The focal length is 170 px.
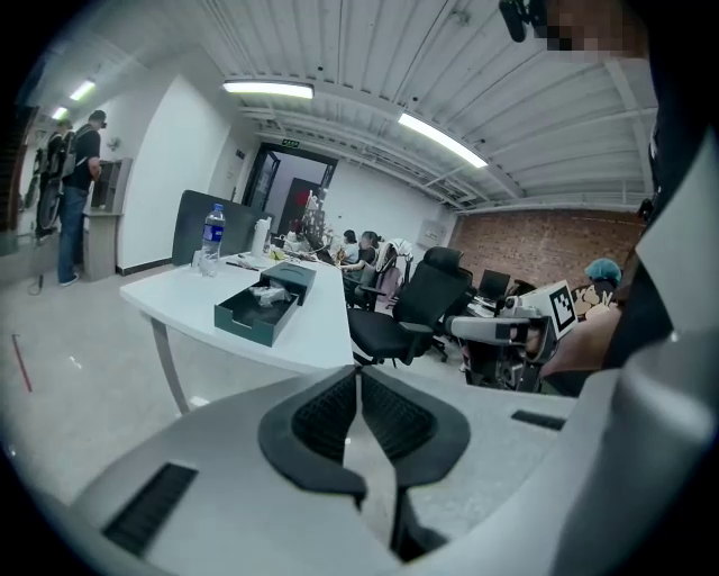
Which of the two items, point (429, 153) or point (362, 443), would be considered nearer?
point (362, 443)

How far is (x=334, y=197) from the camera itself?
3509mm

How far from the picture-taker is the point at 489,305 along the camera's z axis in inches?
77.46

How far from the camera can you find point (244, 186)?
2974 millimetres

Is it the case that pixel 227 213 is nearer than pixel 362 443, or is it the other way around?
pixel 362 443

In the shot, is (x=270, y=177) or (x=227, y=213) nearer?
(x=227, y=213)

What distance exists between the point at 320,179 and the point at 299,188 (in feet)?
1.834

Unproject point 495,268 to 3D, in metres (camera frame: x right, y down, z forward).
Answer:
(2.385, -0.307, 2.477)

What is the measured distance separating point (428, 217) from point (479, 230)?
1206mm

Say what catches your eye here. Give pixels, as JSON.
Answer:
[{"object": "standing person", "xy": [73, 181]}]

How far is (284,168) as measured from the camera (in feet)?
11.465

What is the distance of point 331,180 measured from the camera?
340.5 cm

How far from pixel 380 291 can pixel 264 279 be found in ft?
3.271

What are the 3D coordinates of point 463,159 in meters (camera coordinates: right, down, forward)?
(1.667, -2.028, 2.078)

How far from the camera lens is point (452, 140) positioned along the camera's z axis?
4.652 ft

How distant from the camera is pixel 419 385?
71 millimetres

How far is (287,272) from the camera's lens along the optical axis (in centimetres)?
55.4

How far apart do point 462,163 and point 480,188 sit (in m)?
0.803
